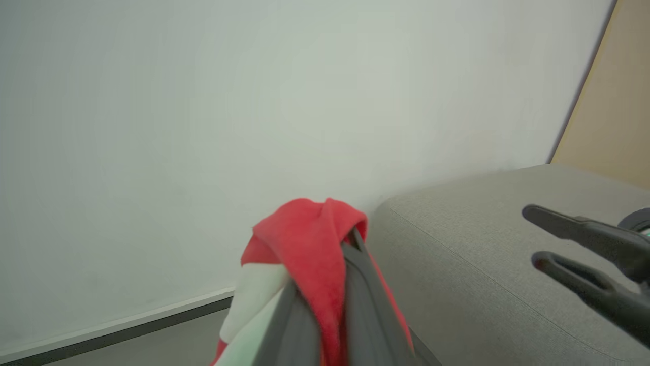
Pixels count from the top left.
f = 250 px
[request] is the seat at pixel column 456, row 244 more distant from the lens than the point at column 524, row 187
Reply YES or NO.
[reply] NO
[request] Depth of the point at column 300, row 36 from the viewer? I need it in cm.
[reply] roughly 50.3 cm
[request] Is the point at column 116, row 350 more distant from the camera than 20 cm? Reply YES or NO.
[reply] YES
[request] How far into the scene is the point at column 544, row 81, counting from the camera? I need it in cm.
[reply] roughly 101.9 cm
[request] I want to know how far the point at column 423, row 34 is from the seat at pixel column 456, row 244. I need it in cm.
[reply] roughly 54.3 cm
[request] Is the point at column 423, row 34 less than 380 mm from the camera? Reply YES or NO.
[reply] NO
